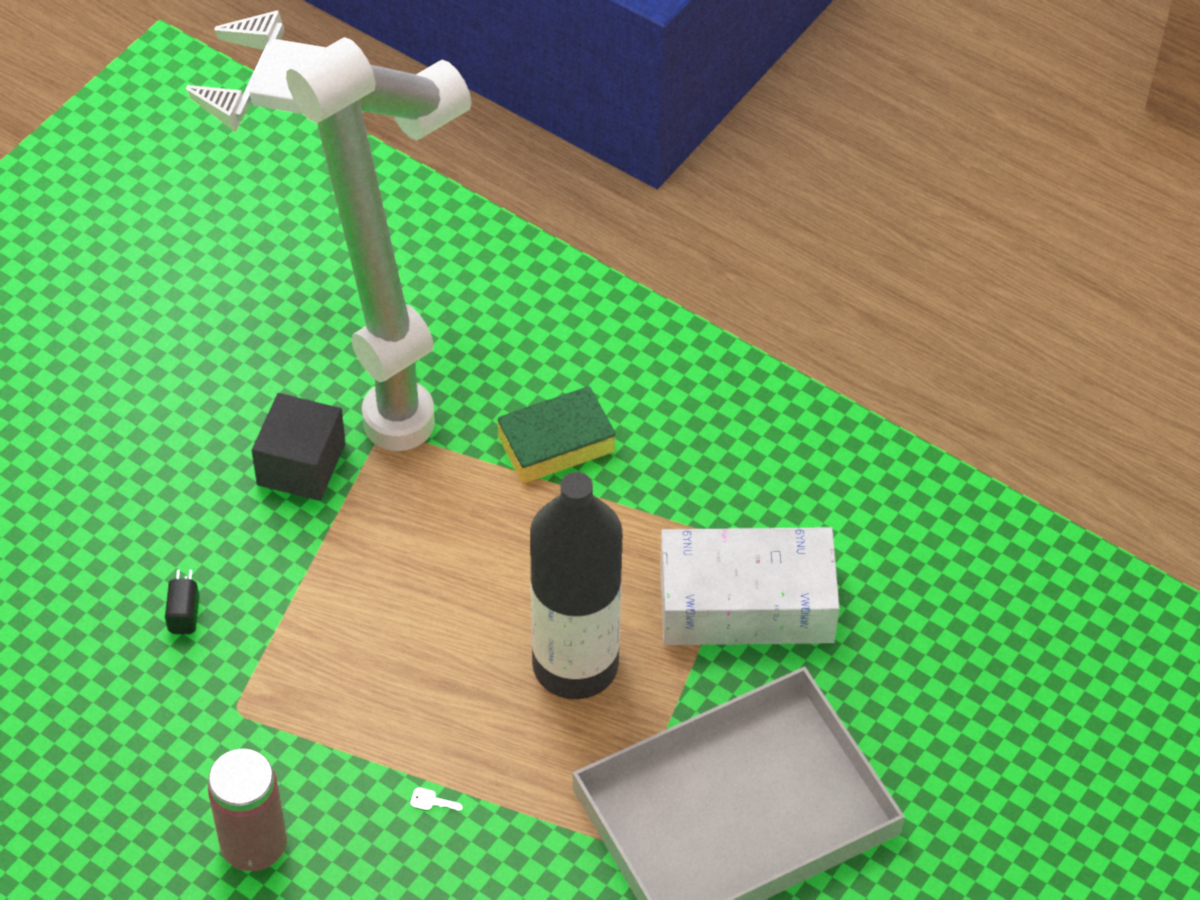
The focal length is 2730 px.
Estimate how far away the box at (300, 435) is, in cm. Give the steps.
Actual size: about 10.0 cm
Opposite edges: (286, 492), (309, 400)
Size in the image = sqrt((309 - 286)^2 + (492 - 400)^2) = 95 px
Depth = focal length * actual size / size in the image = 2730 * 10.0 / 95 = 287.4 cm
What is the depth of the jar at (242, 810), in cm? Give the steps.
Actual size: about 6.3 cm
Opposite edges: (213, 815), (280, 804)
Size in the image = sqrt((280 - 213)^2 + (815 - 804)^2) = 68 px
Depth = focal length * actual size / size in the image = 2730 * 6.3 / 68 = 252.9 cm
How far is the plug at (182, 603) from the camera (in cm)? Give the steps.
Actual size: about 5.8 cm
Opposite edges: (179, 633), (185, 576)
Size in the image = sqrt((185 - 179)^2 + (633 - 576)^2) = 57 px
Depth = focal length * actual size / size in the image = 2730 * 5.8 / 57 = 277.8 cm
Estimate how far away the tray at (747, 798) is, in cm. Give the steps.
Actual size: about 27.2 cm
Opposite edges: (614, 860), (858, 748)
Size in the image = sqrt((858 - 614)^2 + (860 - 748)^2) = 268 px
Depth = focal length * actual size / size in the image = 2730 * 27.2 / 268 = 277.1 cm
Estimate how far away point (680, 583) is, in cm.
274.5
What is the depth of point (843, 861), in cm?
263.6
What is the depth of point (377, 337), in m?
2.792
